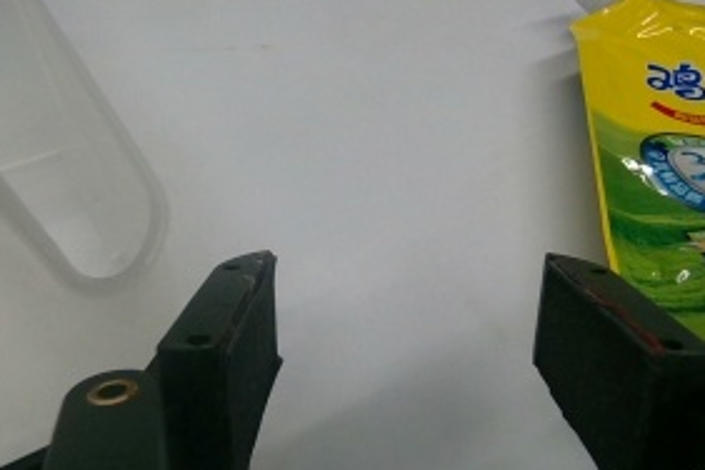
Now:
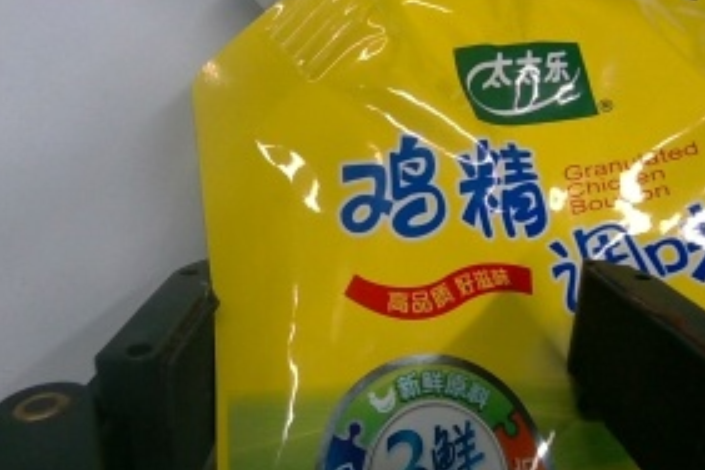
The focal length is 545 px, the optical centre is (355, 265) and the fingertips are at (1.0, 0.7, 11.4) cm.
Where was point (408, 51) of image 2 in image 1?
[681, 35]
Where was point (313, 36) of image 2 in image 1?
[627, 22]
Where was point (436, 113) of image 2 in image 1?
[701, 57]
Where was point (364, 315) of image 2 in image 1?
[661, 114]
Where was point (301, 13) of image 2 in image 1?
[620, 14]
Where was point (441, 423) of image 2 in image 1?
out of view
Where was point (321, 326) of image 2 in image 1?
[636, 110]
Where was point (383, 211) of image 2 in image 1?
[669, 86]
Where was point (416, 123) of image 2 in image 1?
[689, 59]
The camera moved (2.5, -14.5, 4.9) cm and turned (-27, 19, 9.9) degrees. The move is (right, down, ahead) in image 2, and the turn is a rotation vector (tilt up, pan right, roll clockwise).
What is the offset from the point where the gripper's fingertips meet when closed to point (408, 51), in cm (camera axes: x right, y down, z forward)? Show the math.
Match in image 1: (681, 35)
Lens distortion: small
With the camera's turn undone = (681, 35) rotated by (27, -19, -9.9) degrees = (470, -365)
Shift in y = -365 − 51 = -416 px
Pixels from centre = -365 − 265 = -630 px
Depth = (focal length × move down − pixels from centre × move ahead) / shift = (545 × (-14.5) − (-630) × 4.9) / (-416) = (-7902.5 − (-3087)) / (-416) = -4815.5 / (-416) = 11.6 cm
Right of the camera = (x − centre x) × depth / focal length = (408 − 355) × 11.6 / 545 = 1.1 cm
Down from the camera = (y − centre y) × depth / focal length = (51 − 265) × 11.6 / 545 = -4.6 cm
Offset = (right, down, depth) − fingertips = (1.1, -4.6, 11.6) − (1.0, 0.7, 11.4) = (0.1, -5.3, 0.2) cm
Between the fingers? no
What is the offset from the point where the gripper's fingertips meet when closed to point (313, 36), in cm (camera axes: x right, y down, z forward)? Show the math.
Match in image 1: (627, 22)
Lens distortion: small
With the camera's turn undone = (627, 22) rotated by (27, -19, -9.9) degrees = (409, -395)
Shift in y = -395 − 36 = -431 px
Pixels from centre = -395 − 265 = -660 px
Depth = (focal length × move down − pixels from centre × move ahead) / shift = (545 × (-14.5) − (-660) × 4.9) / (-431) = (-7902.5 − (-3234)) / (-431) = -4668.5 / (-431) = 10.8 cm
Right of the camera = (x − centre x) × depth / focal length = (313 − 355) × 10.8 / 545 = -0.8 cm
Down from the camera = (y − centre y) × depth / focal length = (36 − 265) × 10.8 / 545 = -4.5 cm
Offset = (right, down, depth) − fingertips = (-0.8, -4.5, 10.8) − (1.0, 0.7, 11.4) = (-1.8, -5.2, -0.6) cm
Between the fingers? no
